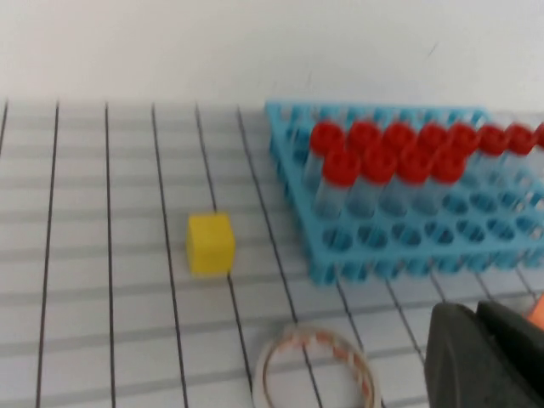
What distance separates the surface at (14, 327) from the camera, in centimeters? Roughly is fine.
39 cm
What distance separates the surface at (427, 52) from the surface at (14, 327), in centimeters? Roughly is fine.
53 cm
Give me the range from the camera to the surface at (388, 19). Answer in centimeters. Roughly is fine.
59 cm
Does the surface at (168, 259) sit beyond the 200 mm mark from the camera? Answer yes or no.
Yes
